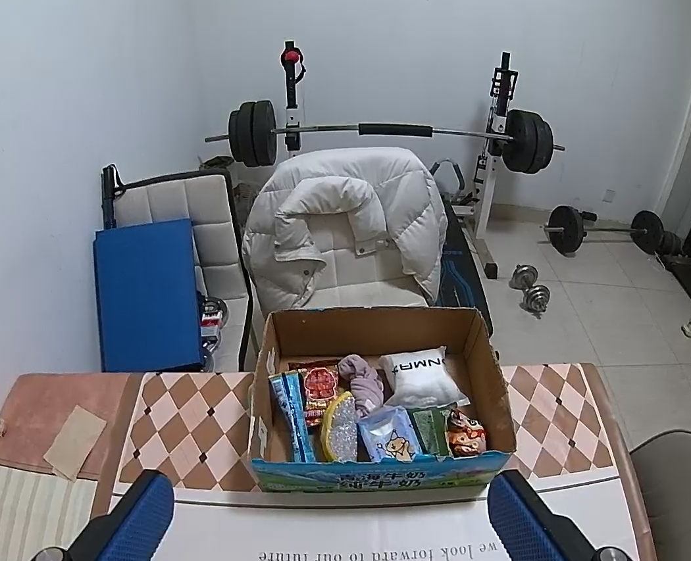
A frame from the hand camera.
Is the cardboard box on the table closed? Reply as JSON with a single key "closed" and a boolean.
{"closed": false}
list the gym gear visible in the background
Barbells, weight plates, dumbbells, barbell rack
Am I right that the mauve cloth seen at (366, 381) is closer to the camera than the barbell rack seen at (379, 130), or not? (yes/no)
yes
What's the depth to the blue bear packet seen at (392, 440)? Give it in inches.
20.9 inches
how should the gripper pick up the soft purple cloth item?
Pinch a fold gently, lift straight up
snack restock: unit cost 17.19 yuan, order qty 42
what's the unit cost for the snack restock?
17.19 yuan
